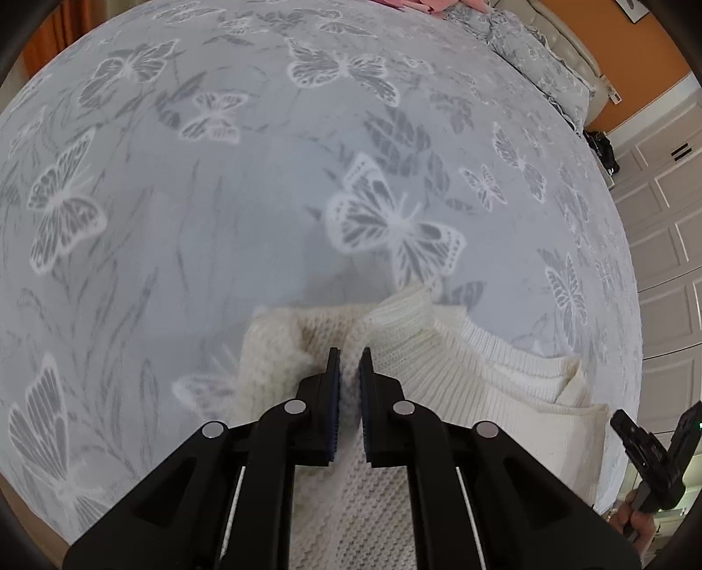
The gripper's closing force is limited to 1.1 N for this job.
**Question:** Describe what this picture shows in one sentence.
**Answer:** A black two-jawed gripper is pinching a cream knitted sweater lying on a bed with a grey butterfly-patterned cover, while a hand holds another black device at the right edge.

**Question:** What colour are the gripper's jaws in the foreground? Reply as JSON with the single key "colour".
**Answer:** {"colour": "black"}

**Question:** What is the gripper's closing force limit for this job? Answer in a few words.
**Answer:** 1.1 N

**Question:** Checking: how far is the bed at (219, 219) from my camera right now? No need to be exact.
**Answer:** Around 14 cm.

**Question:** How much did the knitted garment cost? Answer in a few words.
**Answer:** Can't tell from the photo.

